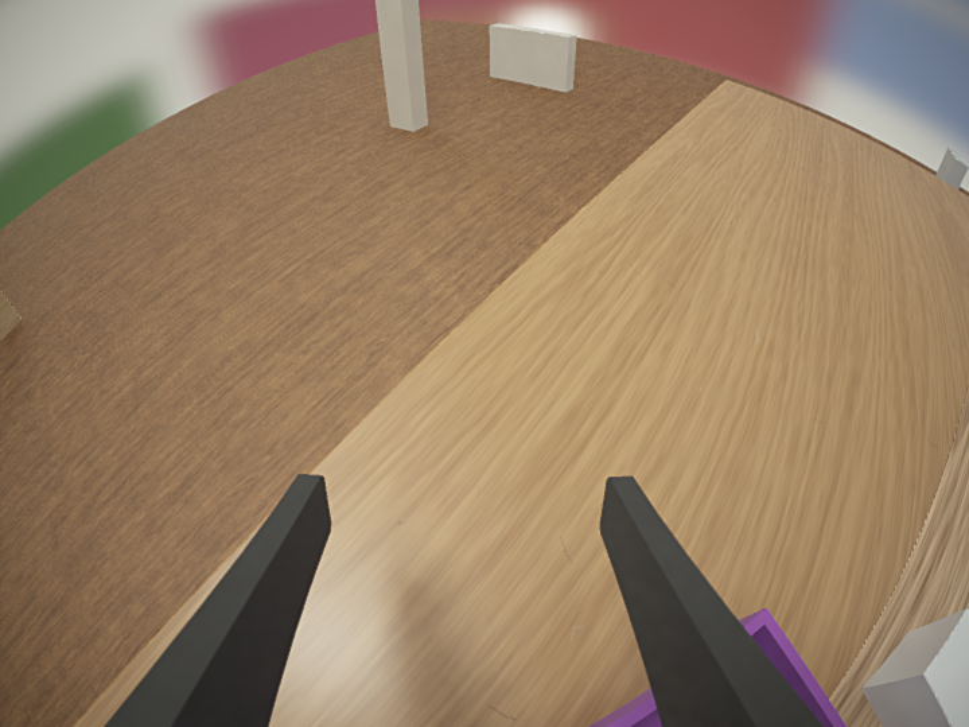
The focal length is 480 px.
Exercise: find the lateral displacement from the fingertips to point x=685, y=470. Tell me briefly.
Around 3.0 inches right.
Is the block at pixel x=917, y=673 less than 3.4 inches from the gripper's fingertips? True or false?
false
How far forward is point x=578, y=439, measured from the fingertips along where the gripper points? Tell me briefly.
2.3 inches or so.
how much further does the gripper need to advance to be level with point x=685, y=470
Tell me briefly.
1.8 inches in the pointing direction.
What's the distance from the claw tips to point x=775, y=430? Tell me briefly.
About 5.3 inches straight-line.
